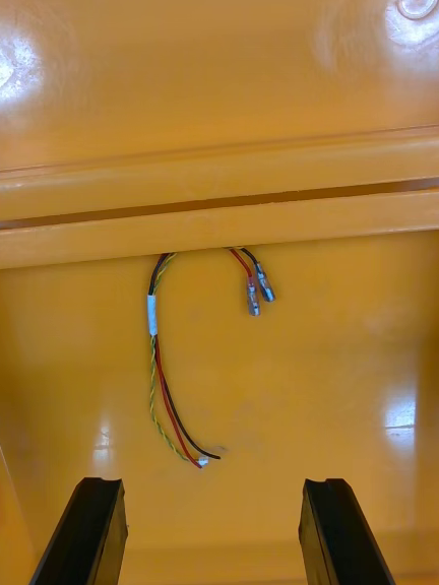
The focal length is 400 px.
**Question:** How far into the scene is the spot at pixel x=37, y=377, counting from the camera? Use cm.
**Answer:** 24.1 cm

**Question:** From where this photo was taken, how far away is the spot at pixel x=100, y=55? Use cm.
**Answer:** 18.8 cm

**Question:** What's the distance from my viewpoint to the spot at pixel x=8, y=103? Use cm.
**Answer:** 19.4 cm

